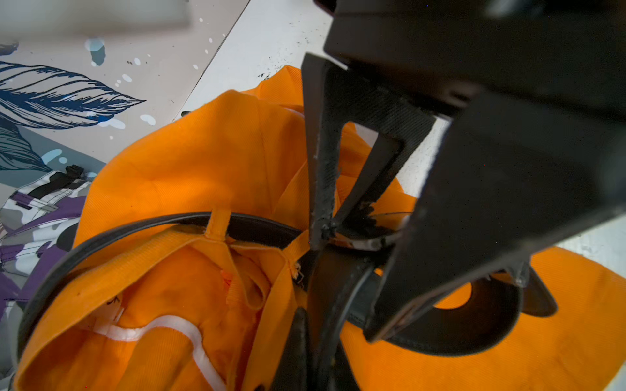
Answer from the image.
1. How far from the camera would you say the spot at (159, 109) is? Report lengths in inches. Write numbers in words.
nineteen inches
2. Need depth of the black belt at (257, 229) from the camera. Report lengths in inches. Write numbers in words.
six inches
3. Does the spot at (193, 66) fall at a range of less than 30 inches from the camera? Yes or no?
yes
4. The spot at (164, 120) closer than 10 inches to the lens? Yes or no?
no
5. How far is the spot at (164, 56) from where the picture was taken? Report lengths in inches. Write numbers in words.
nineteen inches
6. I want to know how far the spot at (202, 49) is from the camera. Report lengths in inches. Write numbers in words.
twenty-one inches
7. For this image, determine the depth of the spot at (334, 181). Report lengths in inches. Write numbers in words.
four inches
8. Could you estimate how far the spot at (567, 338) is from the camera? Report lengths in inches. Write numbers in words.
six inches
